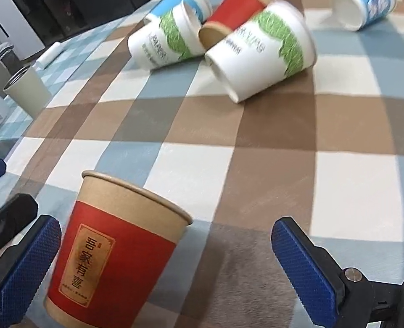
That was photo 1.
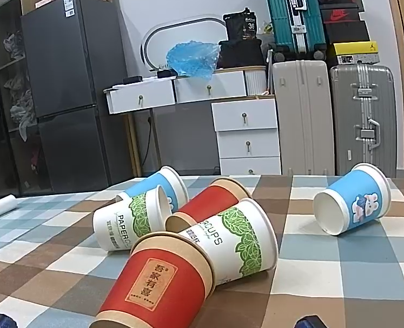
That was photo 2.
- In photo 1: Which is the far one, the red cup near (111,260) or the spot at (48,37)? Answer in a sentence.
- The spot at (48,37) sits farther back.
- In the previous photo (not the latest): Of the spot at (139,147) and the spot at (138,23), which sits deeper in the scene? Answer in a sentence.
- The spot at (138,23) is the farther one.
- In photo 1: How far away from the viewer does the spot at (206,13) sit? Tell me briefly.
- About 354 mm.
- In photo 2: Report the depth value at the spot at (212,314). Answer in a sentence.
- It's about 261 mm away.
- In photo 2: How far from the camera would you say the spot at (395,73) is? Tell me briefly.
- 2167 mm.
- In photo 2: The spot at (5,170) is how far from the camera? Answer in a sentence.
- I'd estimate 3317 mm.
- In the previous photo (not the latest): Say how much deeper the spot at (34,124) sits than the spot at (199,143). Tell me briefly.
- 132 mm behind.
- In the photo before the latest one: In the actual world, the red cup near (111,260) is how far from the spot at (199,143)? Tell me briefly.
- Around 136 mm, point to point.
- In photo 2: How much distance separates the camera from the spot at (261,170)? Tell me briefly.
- 1886 mm from the camera.
